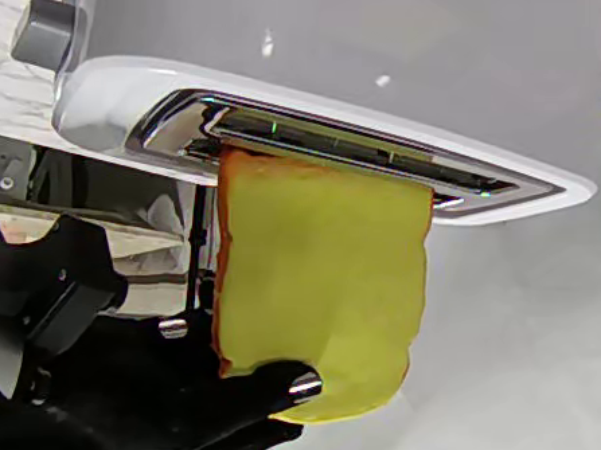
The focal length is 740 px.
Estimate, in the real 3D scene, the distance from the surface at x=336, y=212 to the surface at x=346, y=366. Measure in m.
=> The distance is about 0.076m.
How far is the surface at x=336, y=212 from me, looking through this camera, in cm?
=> Its depth is about 34.5cm.
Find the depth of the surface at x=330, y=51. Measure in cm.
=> Looks like 25.2cm.
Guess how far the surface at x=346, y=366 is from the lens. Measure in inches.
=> Estimated at 14.2in.
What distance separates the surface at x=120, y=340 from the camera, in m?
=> Its depth is about 0.377m.
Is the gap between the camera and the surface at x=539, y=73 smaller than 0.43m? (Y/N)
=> Y
